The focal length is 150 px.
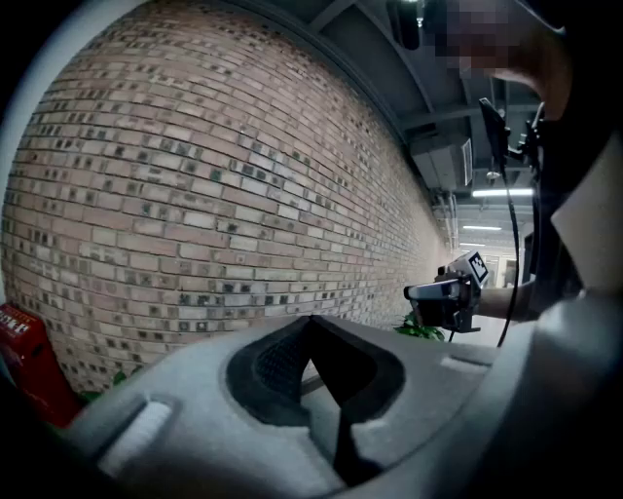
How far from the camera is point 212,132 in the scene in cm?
42.8

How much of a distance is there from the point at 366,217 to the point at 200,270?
109.1 centimetres

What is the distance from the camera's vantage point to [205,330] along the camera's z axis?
478mm

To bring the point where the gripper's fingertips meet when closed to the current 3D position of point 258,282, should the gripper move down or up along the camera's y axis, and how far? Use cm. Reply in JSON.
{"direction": "down", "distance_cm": 10.7}

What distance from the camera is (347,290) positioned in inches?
39.88

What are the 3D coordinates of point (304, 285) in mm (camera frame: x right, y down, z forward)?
(-42, 212, 771)

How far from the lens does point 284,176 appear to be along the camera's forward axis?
0.649m

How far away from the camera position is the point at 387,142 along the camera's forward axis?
133.3 cm

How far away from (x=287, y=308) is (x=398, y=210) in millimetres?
1561

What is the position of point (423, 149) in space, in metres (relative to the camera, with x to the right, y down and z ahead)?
(1.348, -1.158, 1.329)

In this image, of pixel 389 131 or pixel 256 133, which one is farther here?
pixel 389 131

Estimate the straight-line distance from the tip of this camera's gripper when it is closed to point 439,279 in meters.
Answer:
0.308

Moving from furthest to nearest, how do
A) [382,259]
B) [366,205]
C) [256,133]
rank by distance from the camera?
1. [382,259]
2. [366,205]
3. [256,133]

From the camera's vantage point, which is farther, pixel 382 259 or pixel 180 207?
pixel 382 259

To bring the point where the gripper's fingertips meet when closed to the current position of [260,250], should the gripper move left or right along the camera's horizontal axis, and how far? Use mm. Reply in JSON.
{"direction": "left", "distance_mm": 229}

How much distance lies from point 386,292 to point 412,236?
3.395 feet

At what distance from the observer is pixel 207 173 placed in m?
0.451

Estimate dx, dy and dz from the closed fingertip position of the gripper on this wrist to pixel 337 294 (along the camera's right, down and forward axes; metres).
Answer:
(0.161, 0.276, 0.837)

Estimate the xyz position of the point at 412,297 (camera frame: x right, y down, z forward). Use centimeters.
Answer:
(17.6, 9.2, 22.1)

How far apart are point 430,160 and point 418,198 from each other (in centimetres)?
80.3

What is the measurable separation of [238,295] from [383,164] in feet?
5.182

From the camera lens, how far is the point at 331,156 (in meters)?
0.824

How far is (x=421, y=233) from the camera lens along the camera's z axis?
7.694 ft

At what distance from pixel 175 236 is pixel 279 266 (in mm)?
442

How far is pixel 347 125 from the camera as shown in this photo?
2.962 feet

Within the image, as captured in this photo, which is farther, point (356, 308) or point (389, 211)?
point (389, 211)

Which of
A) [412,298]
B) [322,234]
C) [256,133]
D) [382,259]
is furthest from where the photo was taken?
[382,259]
